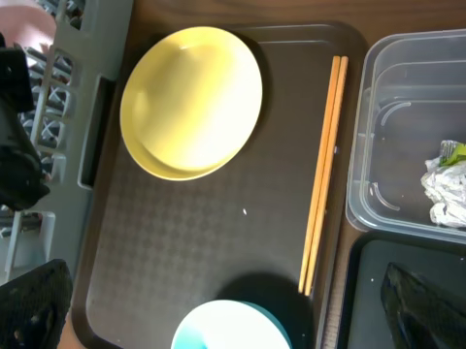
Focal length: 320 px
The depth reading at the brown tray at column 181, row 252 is 36.1 cm.
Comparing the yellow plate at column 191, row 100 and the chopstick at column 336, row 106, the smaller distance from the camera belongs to the chopstick.
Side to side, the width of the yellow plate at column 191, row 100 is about 18.5 cm.
